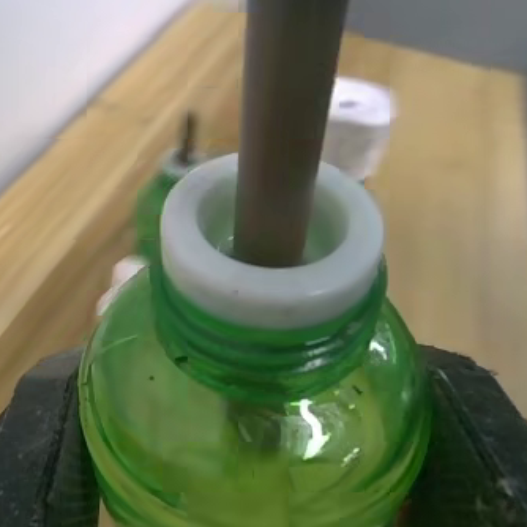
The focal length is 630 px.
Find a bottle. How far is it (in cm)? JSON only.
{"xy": [256, 406], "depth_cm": 6.5}
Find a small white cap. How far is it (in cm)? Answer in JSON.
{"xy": [248, 295], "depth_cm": 5.8}
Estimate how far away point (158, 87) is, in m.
0.427
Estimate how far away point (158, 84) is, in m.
0.431
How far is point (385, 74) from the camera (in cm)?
46.8
